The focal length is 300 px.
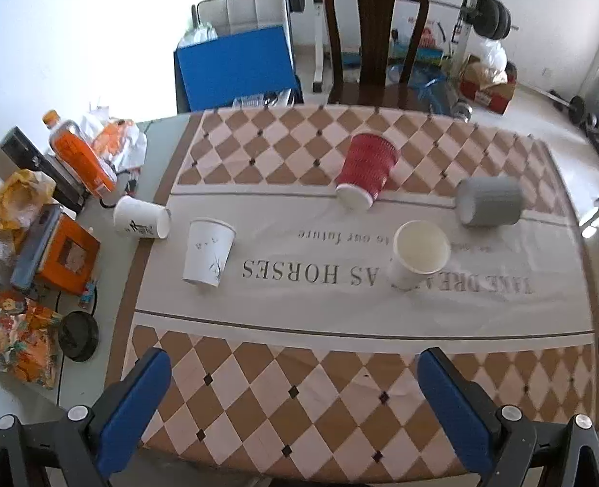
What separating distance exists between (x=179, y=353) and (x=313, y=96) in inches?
71.31

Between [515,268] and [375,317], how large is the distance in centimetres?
27.7

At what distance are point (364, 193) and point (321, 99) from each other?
5.187 feet

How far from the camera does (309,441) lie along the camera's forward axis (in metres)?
0.33

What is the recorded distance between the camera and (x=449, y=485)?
0.74 meters

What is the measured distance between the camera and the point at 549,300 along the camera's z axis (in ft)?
1.28

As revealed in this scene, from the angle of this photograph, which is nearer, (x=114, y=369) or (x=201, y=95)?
(x=114, y=369)

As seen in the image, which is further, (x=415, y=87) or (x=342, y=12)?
(x=342, y=12)

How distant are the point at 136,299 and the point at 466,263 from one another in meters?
0.55

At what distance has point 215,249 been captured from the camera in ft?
1.36

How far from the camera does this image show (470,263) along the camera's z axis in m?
0.43

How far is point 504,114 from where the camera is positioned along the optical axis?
1707 mm

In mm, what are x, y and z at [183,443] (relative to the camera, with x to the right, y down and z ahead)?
(-165, 282, 334)

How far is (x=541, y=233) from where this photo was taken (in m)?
0.45

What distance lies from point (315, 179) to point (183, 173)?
263 millimetres

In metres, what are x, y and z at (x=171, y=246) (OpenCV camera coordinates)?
(-0.219, 0.003, 0.485)

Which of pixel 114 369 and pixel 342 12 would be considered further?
pixel 342 12

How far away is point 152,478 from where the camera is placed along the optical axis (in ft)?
2.38

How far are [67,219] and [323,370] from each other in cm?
48.9

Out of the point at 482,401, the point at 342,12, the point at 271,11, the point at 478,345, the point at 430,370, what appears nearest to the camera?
the point at 482,401

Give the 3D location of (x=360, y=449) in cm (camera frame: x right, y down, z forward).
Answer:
(8.3, 27.0, 32.3)

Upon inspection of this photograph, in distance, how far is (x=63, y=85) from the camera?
0.47 metres

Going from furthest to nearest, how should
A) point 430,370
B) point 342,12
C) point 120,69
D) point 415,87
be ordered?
point 342,12
point 415,87
point 120,69
point 430,370
